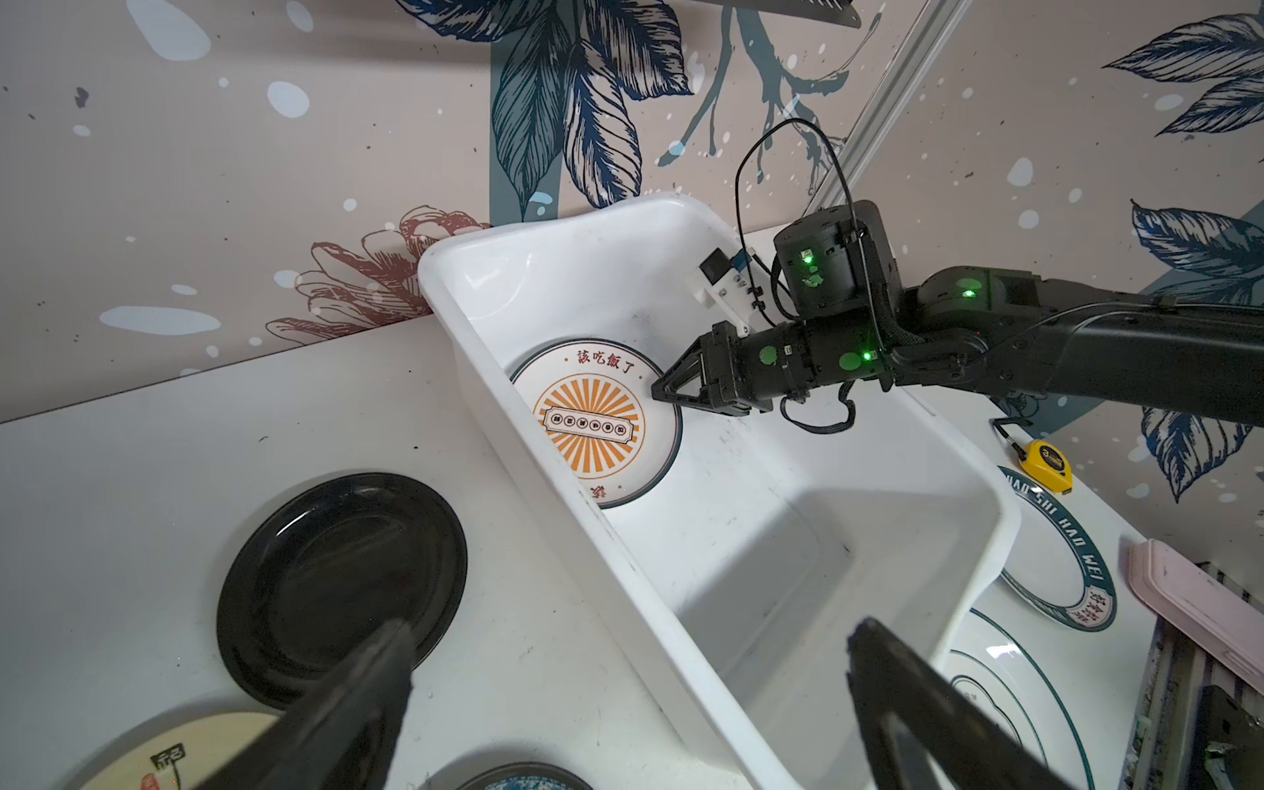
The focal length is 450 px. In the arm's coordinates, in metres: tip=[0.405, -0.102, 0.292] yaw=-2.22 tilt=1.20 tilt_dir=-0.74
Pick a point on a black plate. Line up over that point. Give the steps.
Black plate: pixel (353, 557)
Where the gripper would land: (527, 755)
Offset right in the picture ≈ -0.143 m
Offset up in the picture ≈ 0.107 m
Picture right, in the arm's axes = (cos(yaw), sin(yaw)) = (cos(-2.22), sin(-2.22)) = (-0.605, -0.797)
Picture up, in the arm's axes = (-sin(yaw), cos(yaw)) = (0.797, -0.605)
Move = offset right × picture right + offset up × picture up = -0.143 × (-0.605, -0.797) + 0.107 × (0.797, -0.605) = (0.172, 0.049) m
Target = tip + move = (0.405, -0.102) + (0.172, 0.049) = (0.577, -0.053) m
Distance to move = √(0.172² + 0.049²) = 0.179 m
Lined up to begin with (within 0.02 m)? 0.179 ≥ 0.02, so no
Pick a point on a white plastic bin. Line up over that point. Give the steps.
White plastic bin: pixel (792, 533)
Where the gripper would land: (527, 755)
Offset right in the picture ≈ 0.240 m
Offset up in the picture ≈ 0.167 m
Picture right, in the arm's axes = (cos(yaw), sin(yaw)) = (cos(-2.22), sin(-2.22)) = (-0.605, -0.797)
Picture up, in the arm's axes = (-sin(yaw), cos(yaw)) = (0.797, -0.605)
Move = offset right × picture right + offset up × picture up = 0.240 × (-0.605, -0.797) + 0.167 × (0.797, -0.605) = (-0.012, -0.292) m
Target = tip + move = (0.405, -0.102) + (-0.012, -0.292) = (0.393, -0.394) m
Distance to move = √((-0.012)² + (-0.292)²) = 0.292 m
Lined up to begin with (within 0.02 m)? 0.292 ≥ 0.02, so no
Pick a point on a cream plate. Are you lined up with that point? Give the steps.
Cream plate: pixel (586, 382)
Where the gripper would land: (527, 755)
Offset right in the picture ≈ 0.019 m
Offset up in the picture ≈ 0.289 m
Picture right, in the arm's axes = (cos(yaw), sin(yaw)) = (cos(-2.22), sin(-2.22)) = (-0.605, -0.797)
Picture up, in the arm's axes = (-sin(yaw), cos(yaw)) = (0.797, -0.605)
Move = offset right × picture right + offset up × picture up = 0.019 × (-0.605, -0.797) + 0.289 × (0.797, -0.605) = (0.219, -0.190) m
Target = tip + move = (0.405, -0.102) + (0.219, -0.190) = (0.624, -0.292) m
Distance to move = √(0.219² + (-0.190)²) = 0.290 m
Lined up (within 0.02 m)? 0.290 ≥ 0.02, so no
